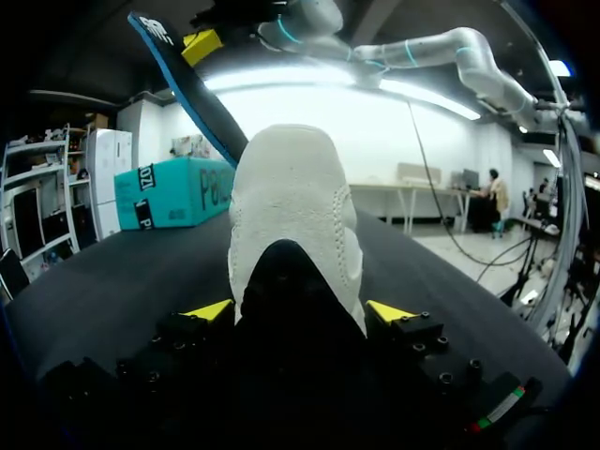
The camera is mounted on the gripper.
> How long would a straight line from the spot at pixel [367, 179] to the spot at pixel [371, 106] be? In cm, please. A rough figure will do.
About 132 centimetres.
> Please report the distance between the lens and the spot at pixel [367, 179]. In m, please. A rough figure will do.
Close to 3.01 metres.
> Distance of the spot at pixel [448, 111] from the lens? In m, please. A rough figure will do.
Around 2.68 metres.
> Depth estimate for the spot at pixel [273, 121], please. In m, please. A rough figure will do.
I'd say 2.78 metres.
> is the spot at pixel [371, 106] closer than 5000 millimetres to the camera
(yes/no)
Yes.
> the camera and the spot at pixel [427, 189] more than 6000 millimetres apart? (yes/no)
No.
